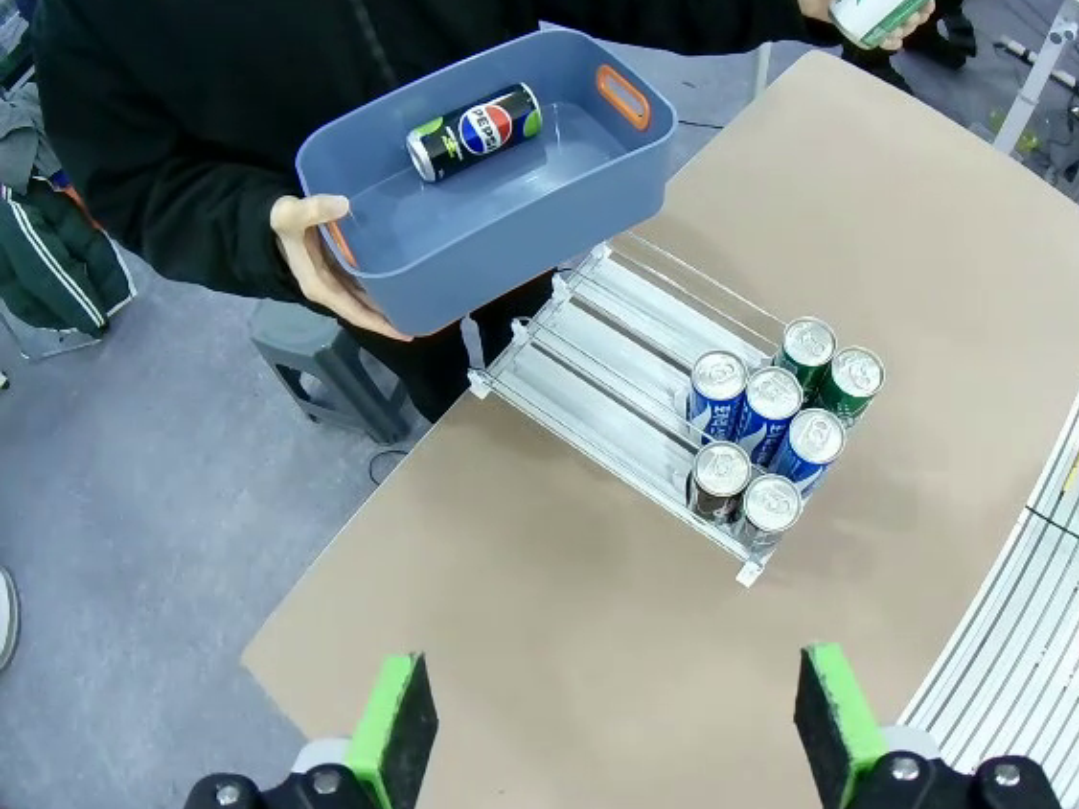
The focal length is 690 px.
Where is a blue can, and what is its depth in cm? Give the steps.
Pixel: (773, 390)
Edges: (745, 404), (788, 426)
Apparent span = √((788 - 745)² + (426 - 404)²) = 48 px
True span ≈ 4.4 cm
Depth = focal length × true span / apparent span = 690 × 4.4 / 48 = 63.3 cm
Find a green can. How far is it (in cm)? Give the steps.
Pixel: (853, 380)
Edges: (830, 369), (873, 399)
Apparent span = √((873 - 830)² + (399 - 369)²) = 52 px
True span ≈ 4.8 cm
Depth = focal length × true span / apparent span = 690 × 4.8 / 52 = 63.7 cm
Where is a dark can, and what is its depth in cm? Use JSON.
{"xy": [449, 144], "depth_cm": 53.6}
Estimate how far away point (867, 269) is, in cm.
80.4
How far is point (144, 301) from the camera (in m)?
1.937
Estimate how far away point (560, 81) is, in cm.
58.8
